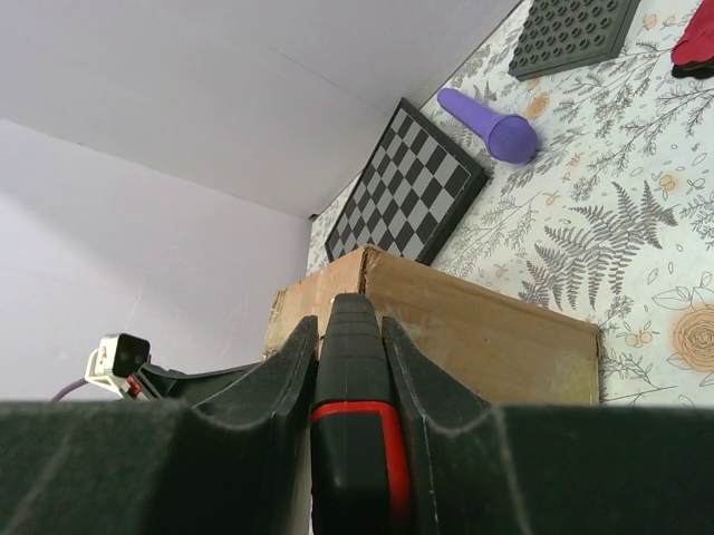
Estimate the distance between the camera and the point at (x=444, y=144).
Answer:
0.588 meters.
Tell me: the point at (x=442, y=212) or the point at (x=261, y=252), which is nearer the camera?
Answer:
The point at (x=442, y=212).
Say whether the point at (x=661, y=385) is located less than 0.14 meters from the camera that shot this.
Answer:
No.
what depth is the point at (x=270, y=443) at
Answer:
0.062 meters.
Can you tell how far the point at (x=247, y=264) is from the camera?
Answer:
0.986 meters.
